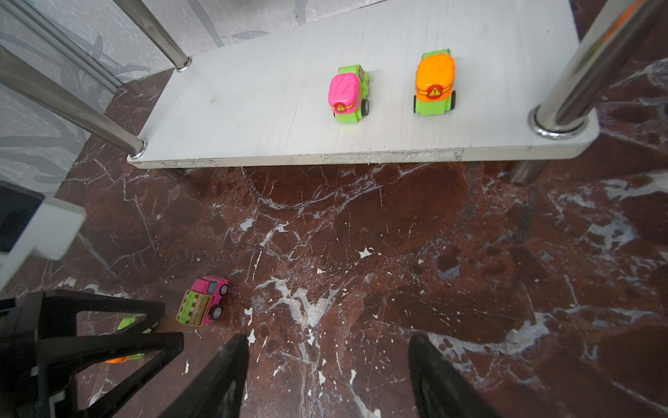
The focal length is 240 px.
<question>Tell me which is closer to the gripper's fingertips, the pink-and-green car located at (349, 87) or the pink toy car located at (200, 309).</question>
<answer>The pink-and-green car</answer>
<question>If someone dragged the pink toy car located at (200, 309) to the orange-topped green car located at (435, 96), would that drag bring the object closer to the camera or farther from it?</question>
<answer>Closer</answer>
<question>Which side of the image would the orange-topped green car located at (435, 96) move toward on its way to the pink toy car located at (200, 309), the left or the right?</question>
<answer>Left</answer>
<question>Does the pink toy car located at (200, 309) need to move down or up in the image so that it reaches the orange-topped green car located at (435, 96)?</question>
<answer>Up</answer>
